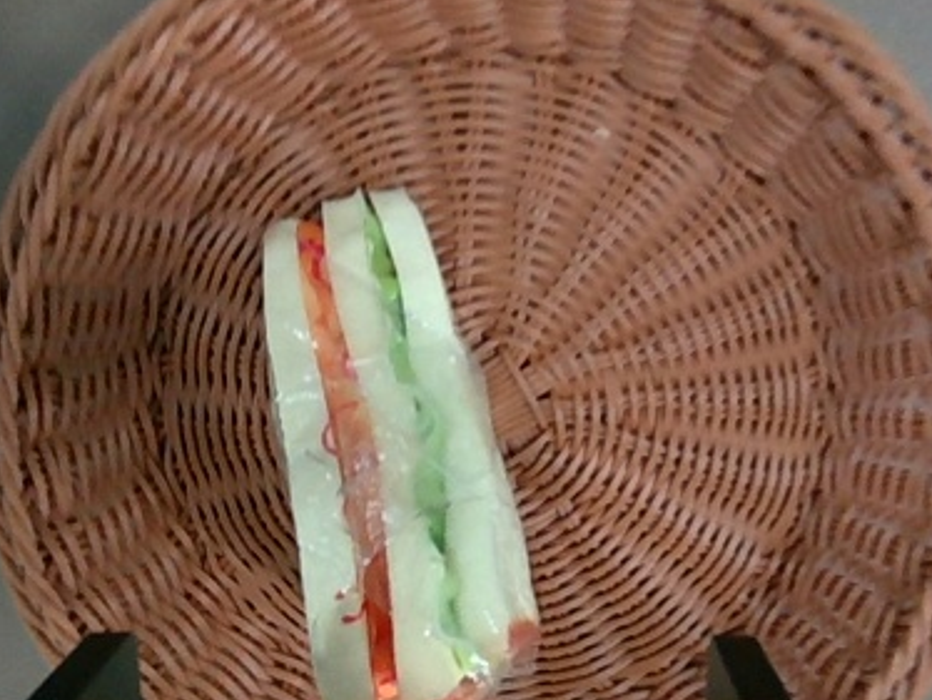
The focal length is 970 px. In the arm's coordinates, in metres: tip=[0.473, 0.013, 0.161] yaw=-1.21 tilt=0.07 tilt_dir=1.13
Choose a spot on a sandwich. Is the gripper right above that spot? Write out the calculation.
Sandwich: pixel (394, 477)
Where the gripper would land: (460, 544)
Error right in the image ≈ -0.017 m
Error up in the image ≈ 0.012 m
Image right, in the arm's axes = (cos(yaw), sin(yaw)) = (cos(-1.21), sin(-1.21)) = (0.353, -0.936)
Image up, in the arm's axes = (-sin(yaw), cos(yaw)) = (0.936, 0.353)
Move = error right × image right + error up × image up = -0.017 × (0.353, -0.936) + 0.012 × (0.936, 0.353) = (0.005, 0.020) m
Target = tip + move = (0.473, 0.013) + (0.005, 0.020) = (0.478, 0.033) m
Distance to move = √(0.005² + 0.020²) = 0.021 m
Lined up (within 0.02 m)? 0.021 ≥ 0.02, so no
